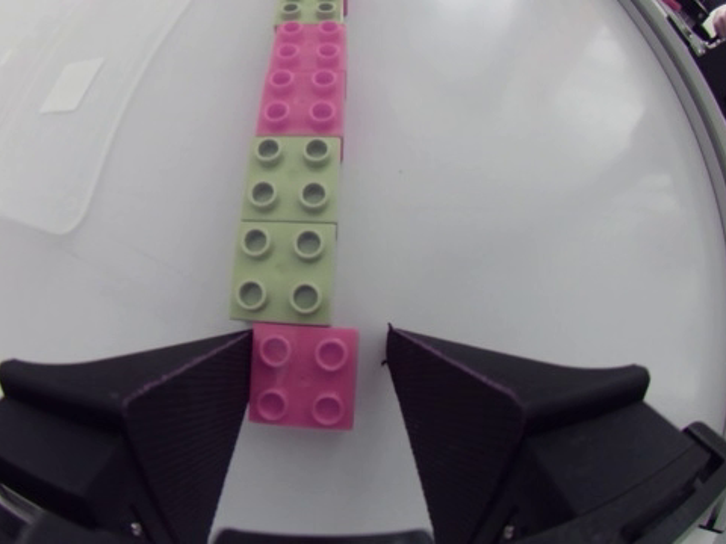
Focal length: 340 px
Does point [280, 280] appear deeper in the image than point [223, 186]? No.
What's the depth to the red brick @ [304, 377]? 96mm.
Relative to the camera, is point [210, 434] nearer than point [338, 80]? Yes.
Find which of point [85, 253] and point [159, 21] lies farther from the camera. Point [159, 21].
